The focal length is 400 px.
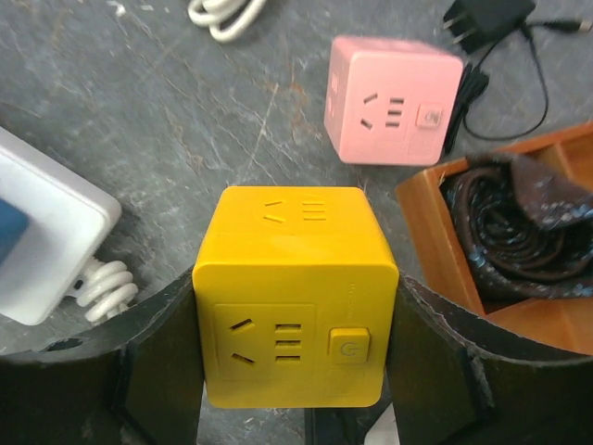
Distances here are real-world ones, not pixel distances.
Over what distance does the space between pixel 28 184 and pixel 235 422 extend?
17.3cm

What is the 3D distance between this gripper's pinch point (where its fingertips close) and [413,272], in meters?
0.14

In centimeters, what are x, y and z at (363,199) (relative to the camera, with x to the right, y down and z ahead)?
(2.5, -0.8, 14.7)

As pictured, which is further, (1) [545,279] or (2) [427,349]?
(1) [545,279]

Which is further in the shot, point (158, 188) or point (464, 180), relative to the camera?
point (158, 188)

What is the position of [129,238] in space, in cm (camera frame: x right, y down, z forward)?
(-10.4, 1.0, 24.9)

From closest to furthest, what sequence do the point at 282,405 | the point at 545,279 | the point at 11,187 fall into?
the point at 282,405 < the point at 11,187 < the point at 545,279

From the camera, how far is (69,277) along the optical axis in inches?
8.16

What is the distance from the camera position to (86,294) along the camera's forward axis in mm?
213

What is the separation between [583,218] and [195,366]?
0.643ft

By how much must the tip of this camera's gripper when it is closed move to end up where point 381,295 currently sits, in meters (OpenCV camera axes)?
(0.024, 0.004, -0.035)

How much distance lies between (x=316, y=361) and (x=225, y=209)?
5.8 centimetres

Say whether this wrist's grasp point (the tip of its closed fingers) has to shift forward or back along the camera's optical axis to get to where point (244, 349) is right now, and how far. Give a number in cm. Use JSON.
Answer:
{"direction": "back", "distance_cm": 2.9}

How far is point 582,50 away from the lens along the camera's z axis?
0.30 metres

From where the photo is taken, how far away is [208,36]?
0.897 feet

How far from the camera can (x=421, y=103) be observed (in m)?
0.21

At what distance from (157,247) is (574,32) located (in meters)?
0.35

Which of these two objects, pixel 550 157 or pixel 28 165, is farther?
pixel 550 157

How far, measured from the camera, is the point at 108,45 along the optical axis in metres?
0.27

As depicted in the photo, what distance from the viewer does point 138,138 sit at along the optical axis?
0.26 m

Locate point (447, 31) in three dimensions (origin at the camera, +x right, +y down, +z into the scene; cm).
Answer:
(11.2, -14.2, 29.4)

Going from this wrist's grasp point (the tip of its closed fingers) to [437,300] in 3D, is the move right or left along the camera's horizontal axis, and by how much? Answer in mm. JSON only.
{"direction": "right", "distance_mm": 36}

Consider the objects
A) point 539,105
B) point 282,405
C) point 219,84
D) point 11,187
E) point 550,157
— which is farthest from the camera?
point 539,105

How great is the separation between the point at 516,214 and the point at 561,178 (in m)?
0.03

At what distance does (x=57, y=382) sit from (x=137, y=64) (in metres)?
0.26

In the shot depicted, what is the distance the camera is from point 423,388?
0.306 ft

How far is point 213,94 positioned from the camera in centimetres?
26.8
